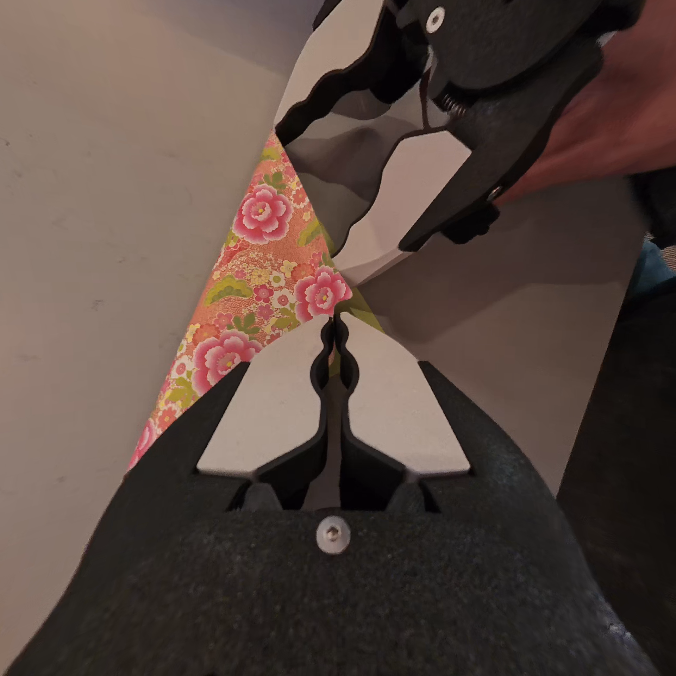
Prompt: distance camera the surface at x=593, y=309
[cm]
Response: 16.9 centimeters

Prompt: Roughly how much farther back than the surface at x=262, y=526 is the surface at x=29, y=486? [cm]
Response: 9.7 centimeters

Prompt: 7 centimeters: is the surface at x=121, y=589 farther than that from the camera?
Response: no

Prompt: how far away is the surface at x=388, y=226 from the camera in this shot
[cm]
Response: 11.9 centimeters

